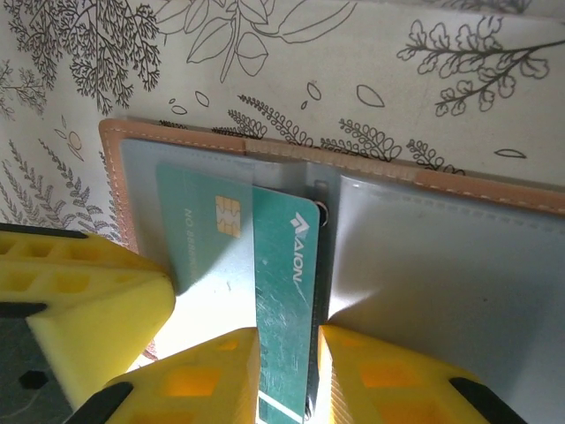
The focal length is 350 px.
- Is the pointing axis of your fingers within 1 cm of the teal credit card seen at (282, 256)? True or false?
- False
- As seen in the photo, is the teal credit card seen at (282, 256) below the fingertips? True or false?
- False
